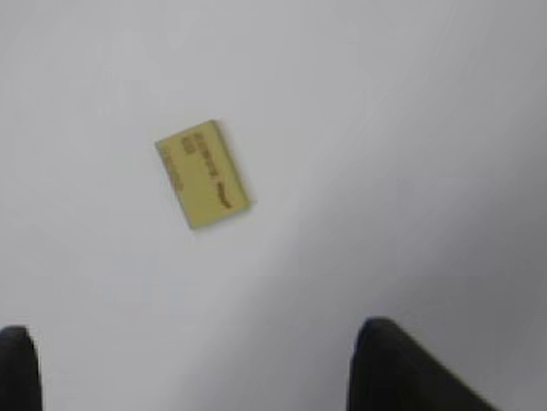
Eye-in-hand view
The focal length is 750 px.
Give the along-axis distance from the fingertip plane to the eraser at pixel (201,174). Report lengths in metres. Still 0.126 metres.
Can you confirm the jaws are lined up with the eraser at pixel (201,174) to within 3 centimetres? yep
